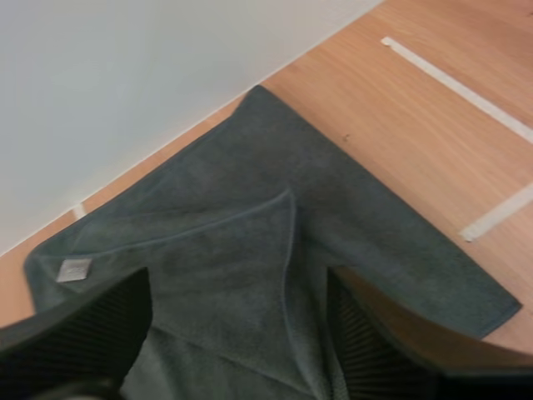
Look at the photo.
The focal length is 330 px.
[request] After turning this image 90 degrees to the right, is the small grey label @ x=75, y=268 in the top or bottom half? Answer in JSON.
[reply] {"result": "top"}
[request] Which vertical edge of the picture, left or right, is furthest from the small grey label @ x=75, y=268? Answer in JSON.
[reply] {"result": "right"}
